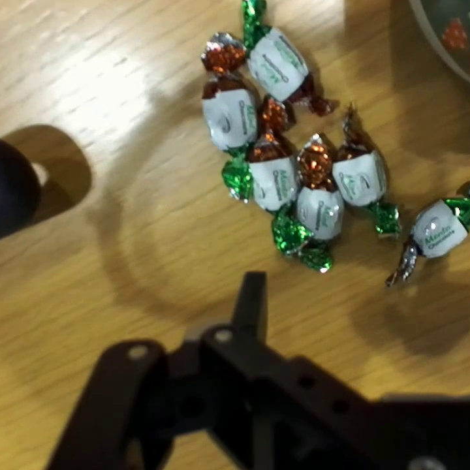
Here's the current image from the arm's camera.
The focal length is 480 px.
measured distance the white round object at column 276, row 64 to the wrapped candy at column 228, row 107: 0.9 inches.
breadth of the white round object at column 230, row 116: 0.7 inches.
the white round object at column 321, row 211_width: 0.8 inches.
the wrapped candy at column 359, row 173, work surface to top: 0.7 inches.
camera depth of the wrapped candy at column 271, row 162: 7.4 inches.
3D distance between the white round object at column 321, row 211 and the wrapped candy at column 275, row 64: 2.3 inches.
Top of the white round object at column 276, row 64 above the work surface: 0.8 inches.
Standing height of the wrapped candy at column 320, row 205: 0.6 inches.
